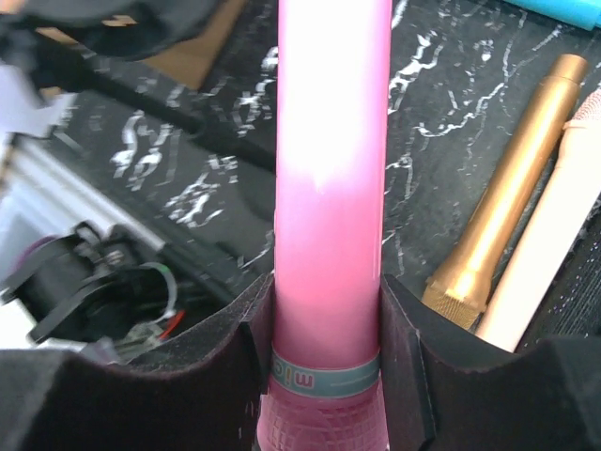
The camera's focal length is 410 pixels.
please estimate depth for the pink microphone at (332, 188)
roughly 11.3 centimetres
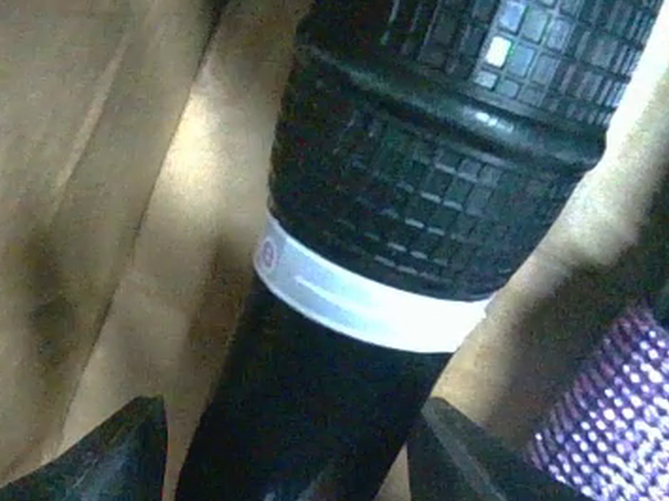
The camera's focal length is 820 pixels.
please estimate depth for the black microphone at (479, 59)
roughly 10.4 centimetres
